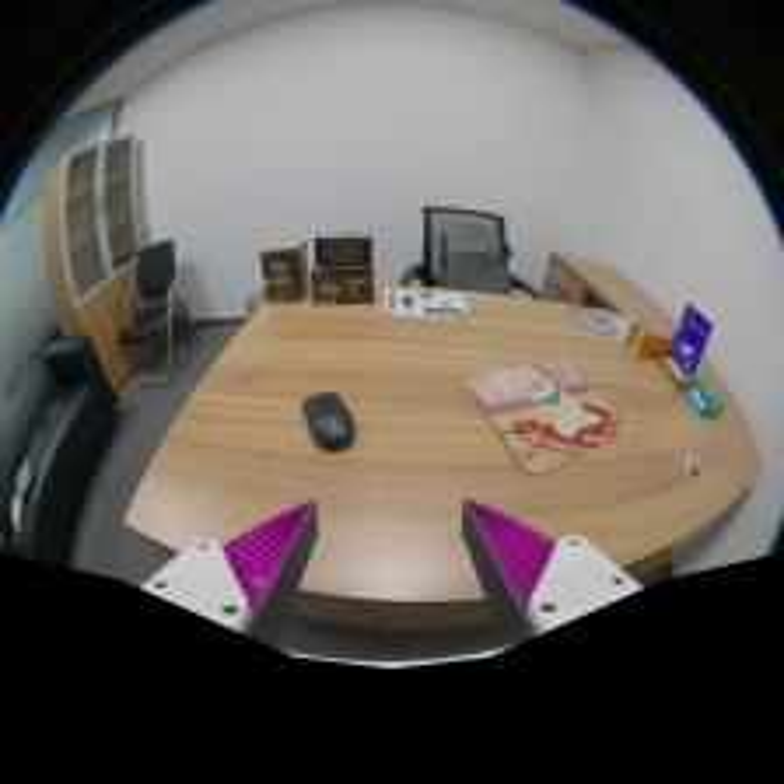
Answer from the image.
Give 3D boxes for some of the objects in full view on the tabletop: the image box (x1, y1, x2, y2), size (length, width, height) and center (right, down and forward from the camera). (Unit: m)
- black computer mouse: [301, 392, 357, 452], [0.088, 0.057, 0.031], [-0.087, 0.040, 0.410] m

